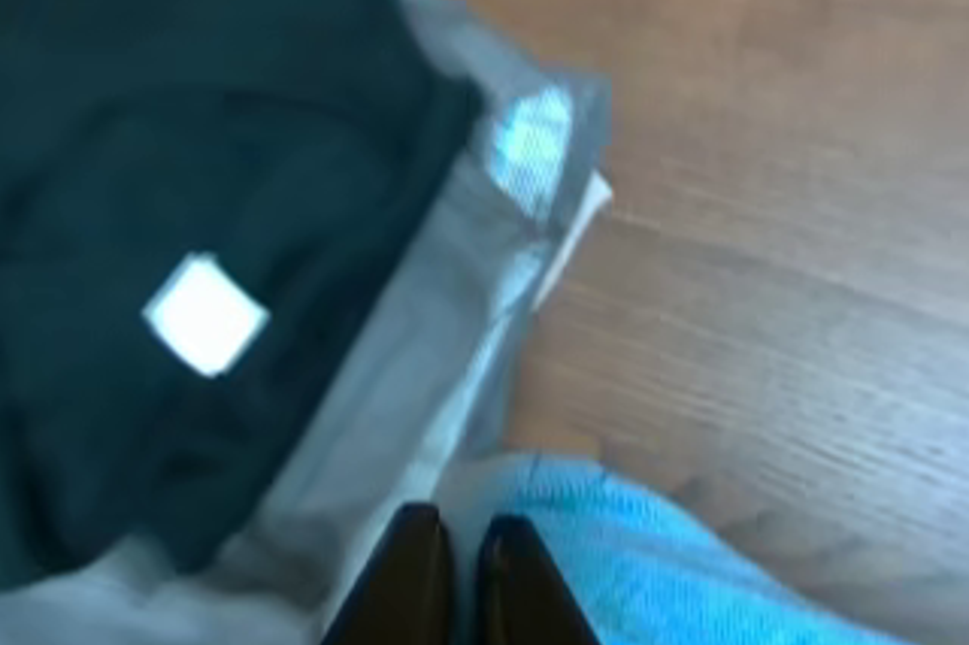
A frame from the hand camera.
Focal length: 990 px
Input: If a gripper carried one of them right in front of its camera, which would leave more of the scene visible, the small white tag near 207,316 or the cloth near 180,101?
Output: the small white tag
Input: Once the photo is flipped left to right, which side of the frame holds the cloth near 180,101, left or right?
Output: right
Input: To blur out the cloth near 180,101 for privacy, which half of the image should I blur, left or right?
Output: left
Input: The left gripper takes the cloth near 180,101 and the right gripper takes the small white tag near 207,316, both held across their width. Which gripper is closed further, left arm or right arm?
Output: right arm
